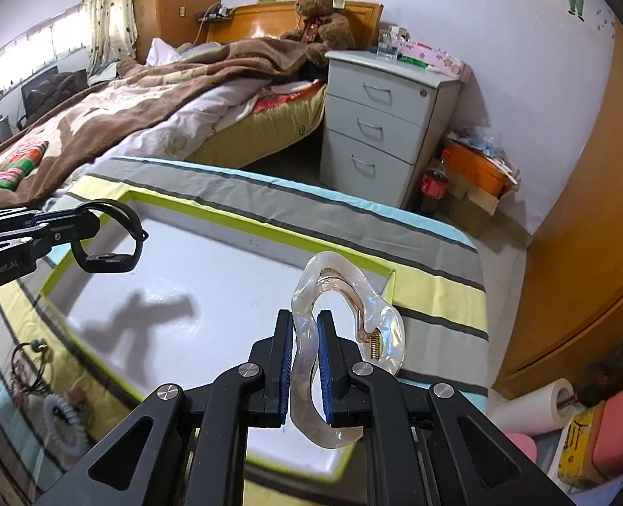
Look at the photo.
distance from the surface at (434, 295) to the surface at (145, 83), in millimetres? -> Approximately 1464 millimetres.
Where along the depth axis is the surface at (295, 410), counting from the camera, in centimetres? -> Approximately 9.3 centimetres.
